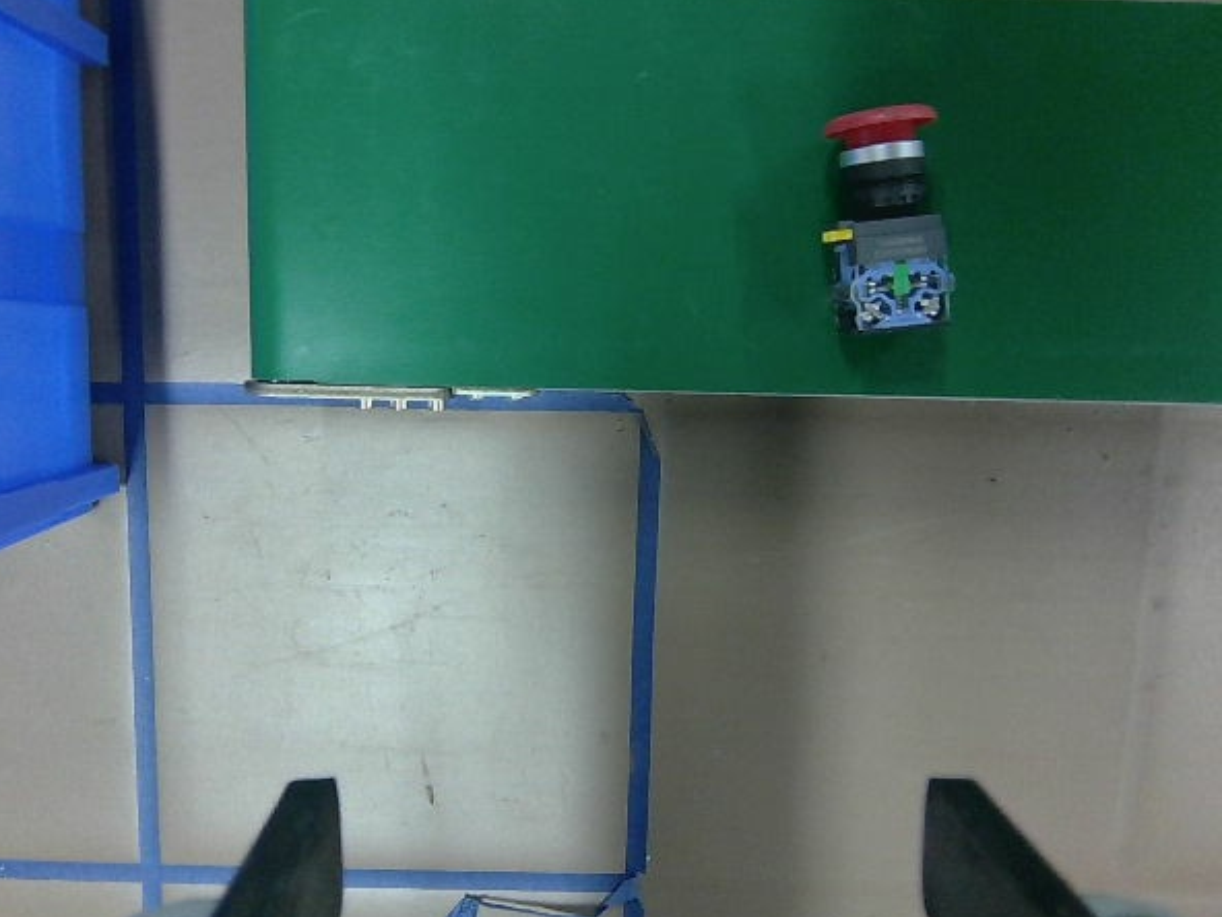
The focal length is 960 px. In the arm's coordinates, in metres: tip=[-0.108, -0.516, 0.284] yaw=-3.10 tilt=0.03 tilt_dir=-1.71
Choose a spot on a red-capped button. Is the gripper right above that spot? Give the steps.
Red-capped button: at (884, 124)
Spot straight below the gripper: (594, 524)
Error right in the picture ≈ 0.105 m
Error up in the picture ≈ 0.158 m
Picture right, in the arm's axes = (cos(yaw), sin(yaw)) = (cos(-3.10), sin(-3.10)) = (-0.999, -0.042)
Picture up, in the arm's axes = (-sin(yaw), cos(yaw)) = (0.042, -0.999)
Move = error right × picture right + error up × picture up = 0.105 × (-0.999, -0.042) + 0.158 × (0.042, -0.999) = (-0.098, -0.162) m
Goal = tip + move = (-0.108, -0.516) + (-0.098, -0.162) = (-0.206, -0.678) m
Length of the move = √((-0.098)² + (-0.162)²) = 0.189 m
Lined up (within 0.02 m)? 0.189 ≥ 0.02, so no
